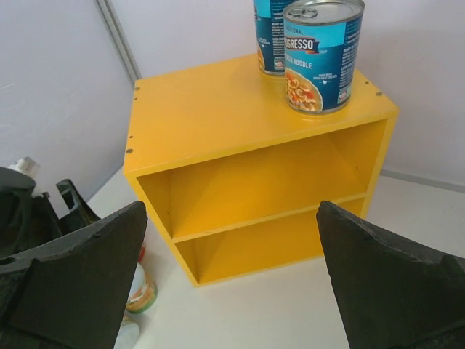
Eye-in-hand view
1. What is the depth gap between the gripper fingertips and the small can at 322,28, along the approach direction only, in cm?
21.1
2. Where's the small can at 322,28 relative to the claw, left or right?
right
